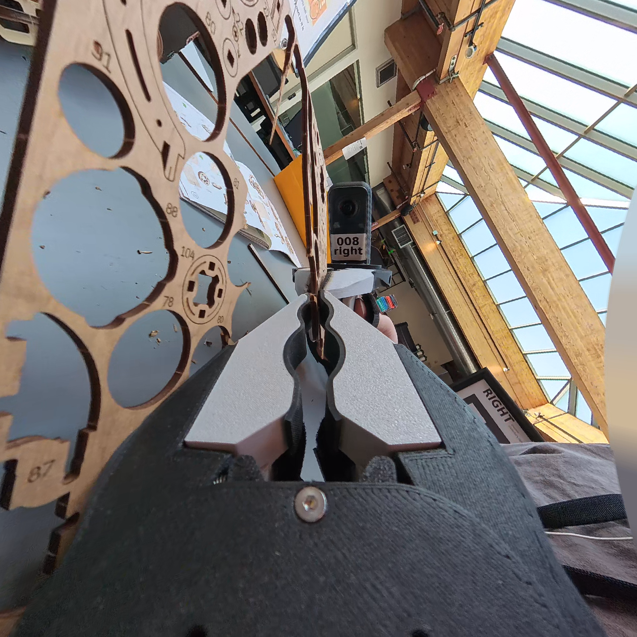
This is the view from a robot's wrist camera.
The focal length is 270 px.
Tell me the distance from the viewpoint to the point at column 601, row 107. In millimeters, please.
approx. 3697 mm

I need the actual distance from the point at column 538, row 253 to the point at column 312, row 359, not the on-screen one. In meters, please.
approx. 4.838 m

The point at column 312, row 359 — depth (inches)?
approx. 12.5 in

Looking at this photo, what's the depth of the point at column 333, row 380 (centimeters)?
approx. 8.1 cm

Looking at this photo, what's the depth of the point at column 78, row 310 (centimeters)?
approx. 9.7 cm

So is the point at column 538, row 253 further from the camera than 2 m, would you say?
yes

